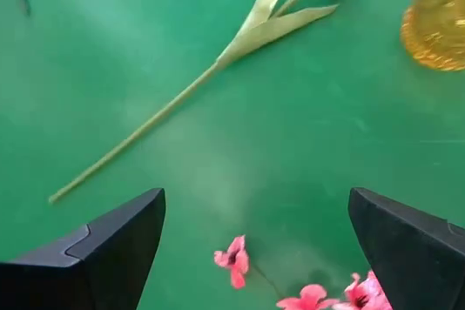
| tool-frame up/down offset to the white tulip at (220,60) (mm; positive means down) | -46 |
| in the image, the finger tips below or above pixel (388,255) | above |
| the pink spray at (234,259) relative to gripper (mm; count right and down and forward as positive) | (-12, +87, +68) |
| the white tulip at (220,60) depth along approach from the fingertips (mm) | 142 |
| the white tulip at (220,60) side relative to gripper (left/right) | left |
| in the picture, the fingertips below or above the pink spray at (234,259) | above |
